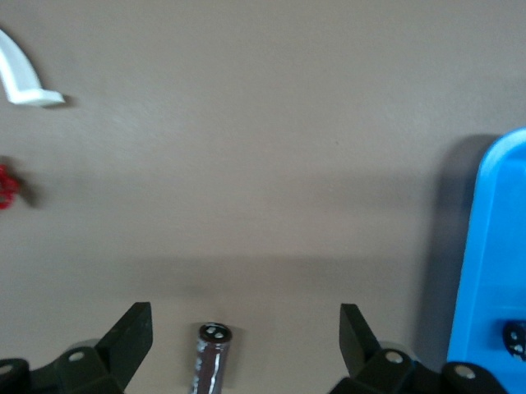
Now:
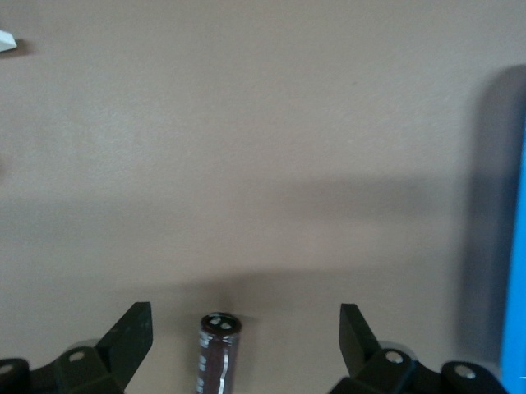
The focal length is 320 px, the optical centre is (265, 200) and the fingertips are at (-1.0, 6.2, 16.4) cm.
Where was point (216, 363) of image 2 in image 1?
[209, 365]
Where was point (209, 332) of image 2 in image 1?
[205, 340]
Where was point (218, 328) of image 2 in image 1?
[212, 337]
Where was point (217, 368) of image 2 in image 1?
[210, 369]
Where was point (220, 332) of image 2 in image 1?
[214, 340]
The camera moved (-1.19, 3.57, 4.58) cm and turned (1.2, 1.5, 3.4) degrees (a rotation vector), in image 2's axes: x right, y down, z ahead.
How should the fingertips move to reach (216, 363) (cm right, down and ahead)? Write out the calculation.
Same point in image 1: (209, 365)
Lens distortion: small
With the camera's turn undone = (209, 365) rotated by (-1.2, -1.5, -3.4) degrees = (210, 378)
Disparity in y = 378 - 363 = 15 px
Pixels from centre = 378 - 200 = 178 px
Depth = (focal length * move down - pixels from centre * move ahead) / disparity = (320 * 3.57 - 178 * 4.58) / 15 = (1142.4 - 815.24) / 15 = 327.16 / 15 = 21.8 cm
Right of the camera ≈ -3.4 cm
Down from the camera ≈ 11.3 cm
From the fingertips = (right, down, depth) - fingertips = (-3.4, 11.3, 21.8) - (-1.0, 6.2, 16.4) = (-2.4, 5.1, 5.4) cm
Between the fingers? no
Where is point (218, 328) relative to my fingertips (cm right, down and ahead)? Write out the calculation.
Same point in image 1: (212, 337)
Lens distortion: small
With the camera's turn undone = (212, 337) rotated by (-1.2, -1.5, -3.4) degrees = (211, 349)
Disparity in y = 349 - 328 = 21 px
Pixels from centre = 349 - 200 = 149 px
Depth = (focal length * move down - pixels from centre * move ahead) / disparity = (320 * 3.57 - 149 * 4.58) / 21 = (1142.4 - 682.42) / 21 = 459.98 / 21 = 21.9 cm
Right of the camera = (x - centre x) * depth / focal length = (218 - 265) * 21.9 / 320 = -3.2 cm
Down from the camera = (y - centre y) * depth / focal length = (328 - 200) * 21.9 / 320 = 8.8 cm
From the fingertips = (right, down, depth) - fingertips = (-3.2, 8.8, 21.9) - (-1.0, 6.2, 16.4) = (-2.2, 2.6, 5.5) cm
Between the fingers? no
